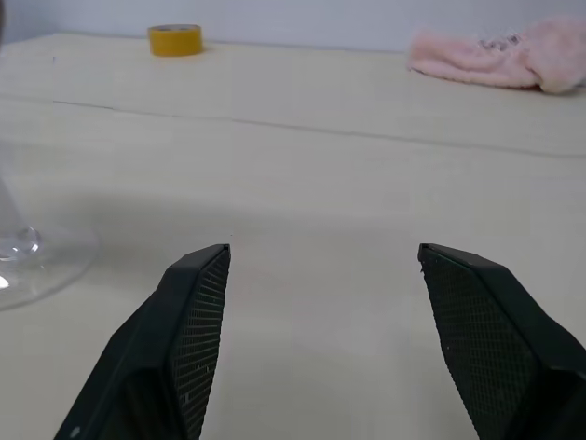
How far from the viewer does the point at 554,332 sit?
0.200ft

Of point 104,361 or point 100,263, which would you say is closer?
point 104,361

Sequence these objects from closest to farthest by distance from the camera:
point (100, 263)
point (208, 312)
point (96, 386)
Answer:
point (96, 386) → point (208, 312) → point (100, 263)

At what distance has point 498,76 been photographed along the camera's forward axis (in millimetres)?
490

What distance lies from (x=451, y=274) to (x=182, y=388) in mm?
62

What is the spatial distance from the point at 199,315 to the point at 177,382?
0.01 m

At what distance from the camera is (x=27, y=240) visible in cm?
19.8

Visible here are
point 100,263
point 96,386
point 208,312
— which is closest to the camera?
point 96,386

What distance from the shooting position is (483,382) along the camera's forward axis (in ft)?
0.23

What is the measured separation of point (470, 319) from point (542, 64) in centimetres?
53.2

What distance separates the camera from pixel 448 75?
0.52m

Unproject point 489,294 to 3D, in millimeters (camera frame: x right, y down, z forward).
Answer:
(38, 14, 69)

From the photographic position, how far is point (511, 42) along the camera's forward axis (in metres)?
0.50

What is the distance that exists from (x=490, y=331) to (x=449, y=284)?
18 millimetres

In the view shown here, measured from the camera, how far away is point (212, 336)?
82 mm

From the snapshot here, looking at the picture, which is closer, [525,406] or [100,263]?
[525,406]

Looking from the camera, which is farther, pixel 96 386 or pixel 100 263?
pixel 100 263

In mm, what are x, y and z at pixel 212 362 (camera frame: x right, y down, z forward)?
(-18, 33, 82)

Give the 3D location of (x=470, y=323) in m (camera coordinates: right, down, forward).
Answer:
(0.037, 0.021, 0.075)

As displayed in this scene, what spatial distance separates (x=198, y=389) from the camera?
7.0 cm

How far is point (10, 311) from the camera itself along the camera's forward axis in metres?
0.17
